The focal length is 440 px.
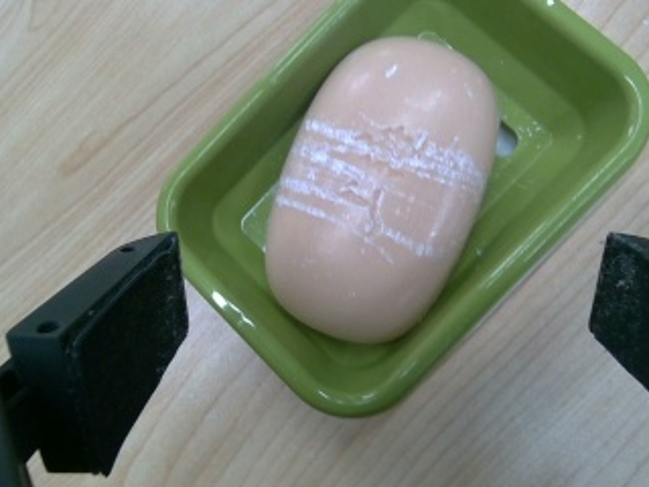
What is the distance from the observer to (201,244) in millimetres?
139

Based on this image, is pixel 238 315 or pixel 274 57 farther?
pixel 274 57

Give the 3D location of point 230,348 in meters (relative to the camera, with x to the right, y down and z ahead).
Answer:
(-0.034, 0.038, 0.162)

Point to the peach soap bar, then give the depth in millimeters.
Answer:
(384, 183), 120 millimeters

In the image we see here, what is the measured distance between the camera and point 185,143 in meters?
0.171

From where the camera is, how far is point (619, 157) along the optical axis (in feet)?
0.387

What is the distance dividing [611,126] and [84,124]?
18.8 centimetres

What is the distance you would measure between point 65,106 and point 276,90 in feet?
0.320

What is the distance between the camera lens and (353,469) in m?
0.152

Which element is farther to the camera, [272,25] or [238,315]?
[272,25]

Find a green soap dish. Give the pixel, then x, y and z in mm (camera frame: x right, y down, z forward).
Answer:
(583, 61), at (74, -52, 123)

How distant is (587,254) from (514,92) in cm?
6.1

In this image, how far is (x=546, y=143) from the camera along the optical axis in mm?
147

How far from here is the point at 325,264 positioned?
0.124 meters

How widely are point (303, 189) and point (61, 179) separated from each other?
11.1 centimetres

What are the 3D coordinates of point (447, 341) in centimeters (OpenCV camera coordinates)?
(3.4, 2.7, 12.0)

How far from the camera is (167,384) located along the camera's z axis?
0.165 metres

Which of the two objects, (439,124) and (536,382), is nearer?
(439,124)

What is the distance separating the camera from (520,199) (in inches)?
5.69
